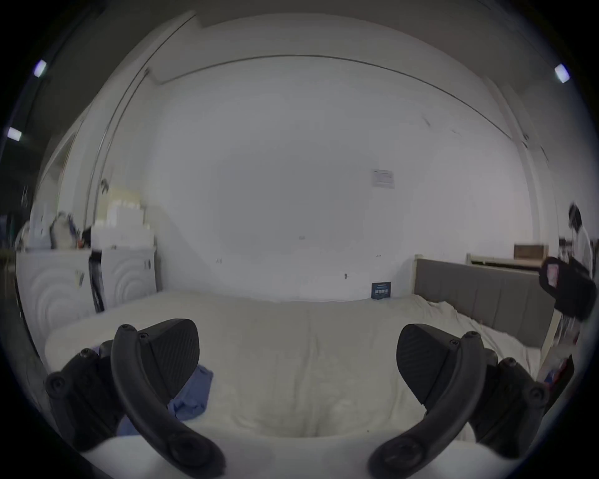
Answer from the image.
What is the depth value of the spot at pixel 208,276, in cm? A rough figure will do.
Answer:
127 cm
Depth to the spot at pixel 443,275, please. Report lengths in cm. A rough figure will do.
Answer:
87 cm
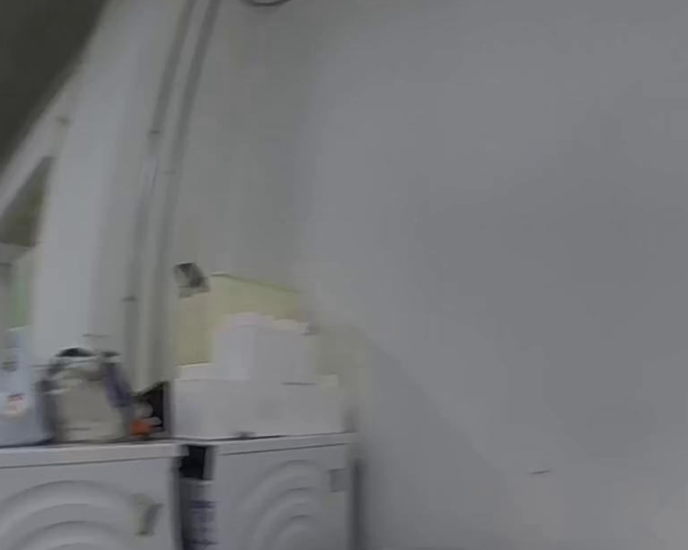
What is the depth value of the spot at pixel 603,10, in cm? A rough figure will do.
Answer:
149 cm
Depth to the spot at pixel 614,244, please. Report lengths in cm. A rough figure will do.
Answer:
128 cm
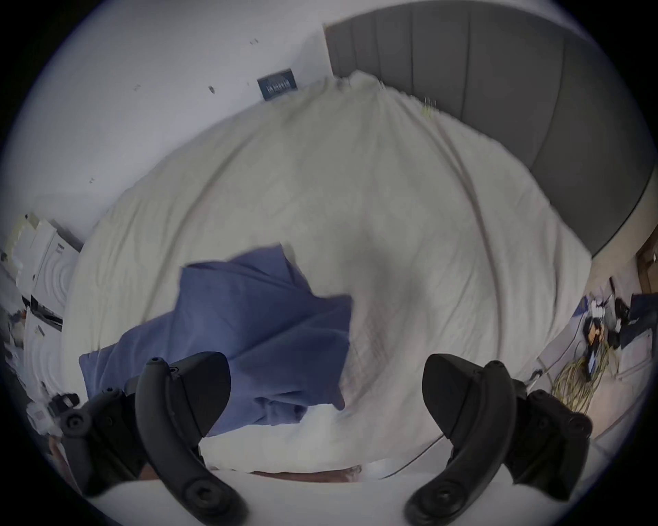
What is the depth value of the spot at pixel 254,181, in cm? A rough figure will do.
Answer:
29 cm
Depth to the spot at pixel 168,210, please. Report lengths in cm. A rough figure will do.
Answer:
33 cm
